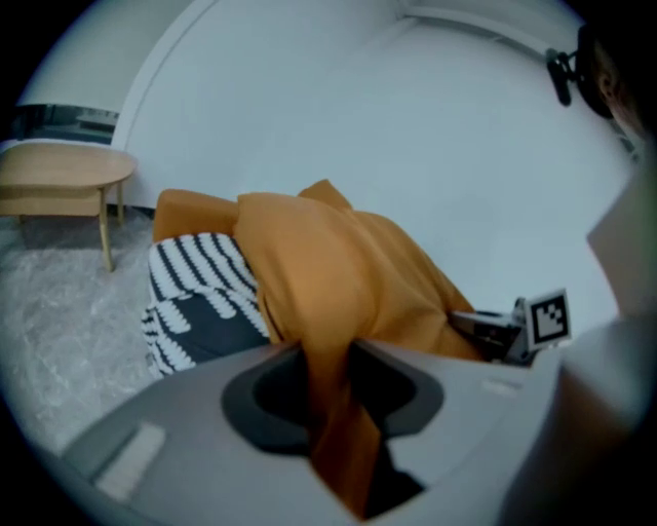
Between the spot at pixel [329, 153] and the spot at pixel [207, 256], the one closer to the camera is the spot at pixel [207, 256].
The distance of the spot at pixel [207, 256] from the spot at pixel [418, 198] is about 0.849 m.
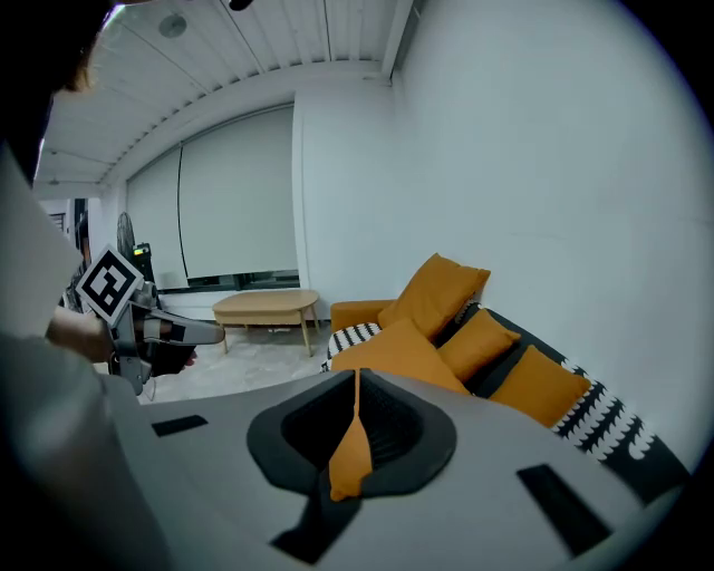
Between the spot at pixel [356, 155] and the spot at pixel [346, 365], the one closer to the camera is the spot at pixel [346, 365].
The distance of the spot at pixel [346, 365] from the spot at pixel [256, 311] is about 0.931 m.
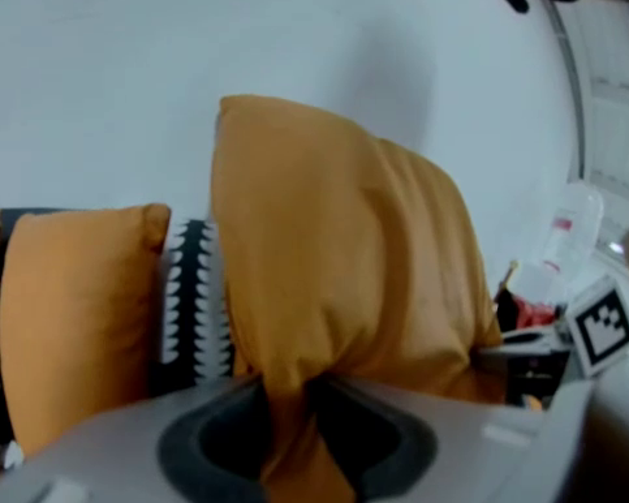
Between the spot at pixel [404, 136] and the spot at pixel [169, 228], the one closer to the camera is the spot at pixel [169, 228].
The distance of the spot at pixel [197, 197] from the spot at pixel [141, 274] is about 0.142 m.
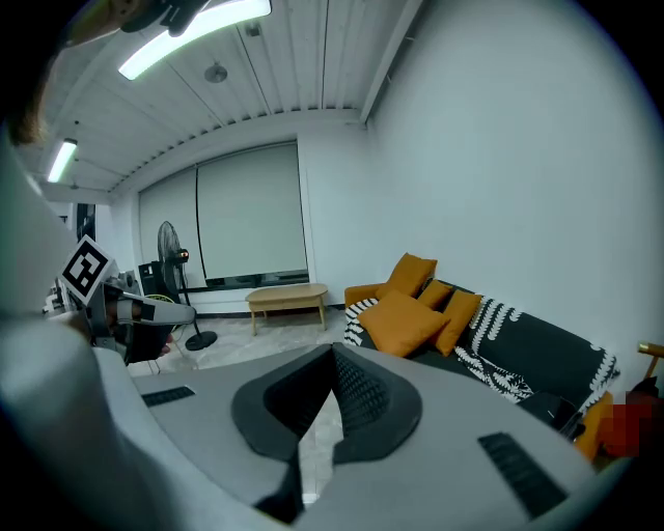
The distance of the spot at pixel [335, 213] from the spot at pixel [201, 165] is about 2.405 m.
